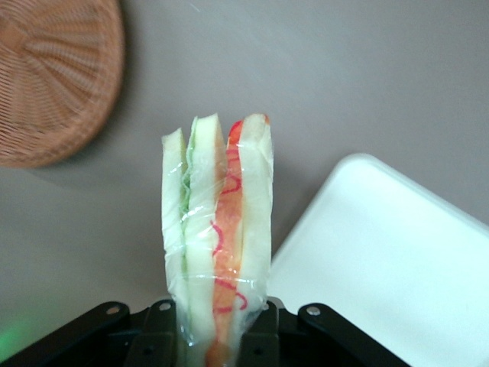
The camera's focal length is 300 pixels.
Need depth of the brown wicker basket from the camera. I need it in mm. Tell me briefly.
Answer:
Maybe 350 mm.
